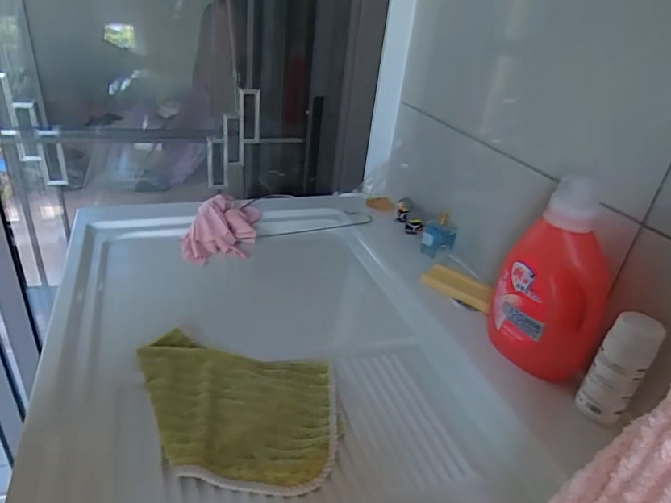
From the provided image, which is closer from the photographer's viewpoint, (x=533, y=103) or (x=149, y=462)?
(x=149, y=462)

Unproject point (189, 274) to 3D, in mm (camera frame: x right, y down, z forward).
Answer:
(-304, 48, 957)

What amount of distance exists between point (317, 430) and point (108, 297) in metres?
0.648

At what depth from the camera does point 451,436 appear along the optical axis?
1.797 feet

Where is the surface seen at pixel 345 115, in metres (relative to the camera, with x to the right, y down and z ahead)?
(0.022, -0.297, 1.006)

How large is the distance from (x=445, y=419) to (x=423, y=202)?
1.862 feet

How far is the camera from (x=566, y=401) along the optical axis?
554 millimetres

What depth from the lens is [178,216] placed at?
866 millimetres

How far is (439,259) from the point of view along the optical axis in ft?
2.533

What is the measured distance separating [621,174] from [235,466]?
5.801 ft

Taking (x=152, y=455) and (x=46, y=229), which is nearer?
(x=152, y=455)

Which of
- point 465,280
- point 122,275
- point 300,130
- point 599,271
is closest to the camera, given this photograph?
point 599,271

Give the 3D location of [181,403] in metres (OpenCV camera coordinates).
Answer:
(-0.171, 0.168, 0.508)

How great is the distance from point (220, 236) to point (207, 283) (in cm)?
18.6

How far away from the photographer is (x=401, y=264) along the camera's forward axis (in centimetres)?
80.2

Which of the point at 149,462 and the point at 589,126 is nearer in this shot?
the point at 149,462

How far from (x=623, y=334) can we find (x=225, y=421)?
43.0cm

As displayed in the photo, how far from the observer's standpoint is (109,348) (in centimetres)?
102.0

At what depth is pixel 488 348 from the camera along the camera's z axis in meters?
0.638

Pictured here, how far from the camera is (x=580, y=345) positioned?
22.03 inches

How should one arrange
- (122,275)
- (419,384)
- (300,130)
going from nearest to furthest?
(419,384) < (122,275) < (300,130)

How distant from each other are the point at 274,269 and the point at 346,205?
203 millimetres

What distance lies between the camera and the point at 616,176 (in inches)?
66.51
